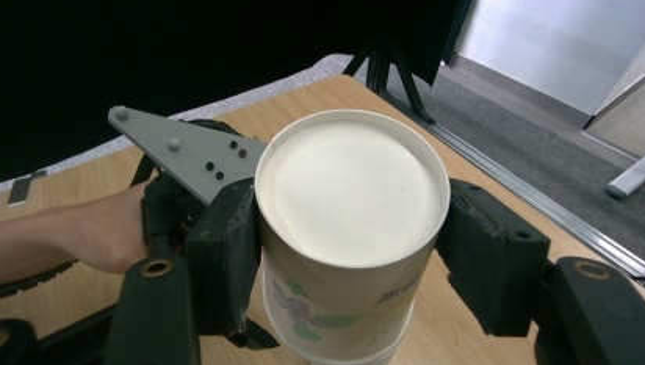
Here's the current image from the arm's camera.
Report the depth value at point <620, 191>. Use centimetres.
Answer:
About 127.7 centimetres.
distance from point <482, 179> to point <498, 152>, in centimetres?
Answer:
The distance is about 115.8 centimetres.
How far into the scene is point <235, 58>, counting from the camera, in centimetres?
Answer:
132.3 centimetres, roughly.
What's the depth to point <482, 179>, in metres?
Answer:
0.482 metres from the camera.
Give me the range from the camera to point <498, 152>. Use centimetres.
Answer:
149.6 centimetres from the camera.
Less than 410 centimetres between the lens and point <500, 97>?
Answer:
Yep.
